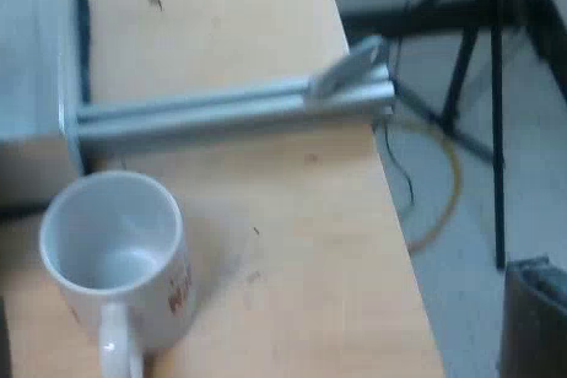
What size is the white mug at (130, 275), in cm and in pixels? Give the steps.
Physical span ≈ 12.0 cm
Opposite edges: (84, 178), (165, 348)
Apparent span = sqrt((165 - 84)^2 + (348 - 178)^2) = 188 px
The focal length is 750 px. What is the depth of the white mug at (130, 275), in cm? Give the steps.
Distance from the camera = focal length * physical span / apparent span = 750 * 12.0 / 188 = 47.9 cm
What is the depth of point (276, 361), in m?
0.48
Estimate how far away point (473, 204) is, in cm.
139.8
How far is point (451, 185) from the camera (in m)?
1.42
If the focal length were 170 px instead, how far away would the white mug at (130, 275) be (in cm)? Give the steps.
Distance from the camera = focal length * physical span / apparent span = 170 * 12.0 / 188 = 10.9 cm
